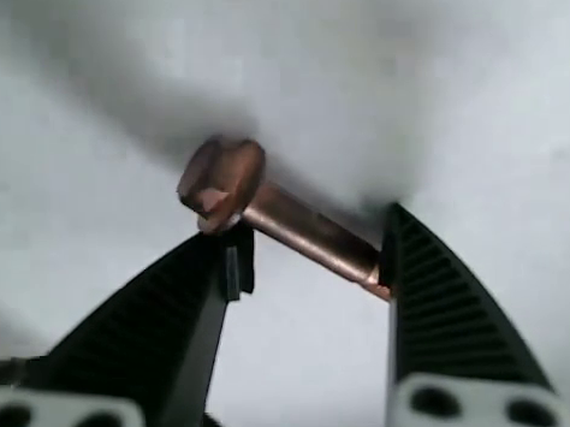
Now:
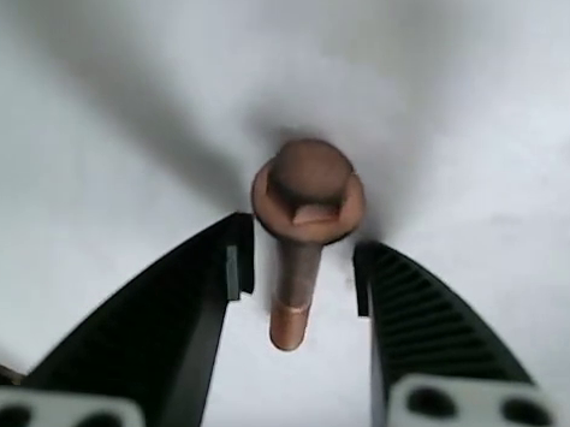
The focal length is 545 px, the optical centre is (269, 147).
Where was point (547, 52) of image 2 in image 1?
out of view
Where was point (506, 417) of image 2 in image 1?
on the gripper
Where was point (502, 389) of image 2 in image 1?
on the gripper
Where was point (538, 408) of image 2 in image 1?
on the gripper
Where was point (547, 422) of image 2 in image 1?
on the gripper
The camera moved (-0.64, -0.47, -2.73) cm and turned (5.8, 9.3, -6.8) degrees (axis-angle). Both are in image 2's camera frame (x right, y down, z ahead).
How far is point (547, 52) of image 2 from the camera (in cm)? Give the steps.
Match in image 1: out of view, so can't triangulate
Depth ≈ 10.2 cm
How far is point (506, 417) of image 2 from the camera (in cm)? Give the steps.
Match in image 1: it moves with the camera, so can't triangulate
Depth ≈ 7.3 cm
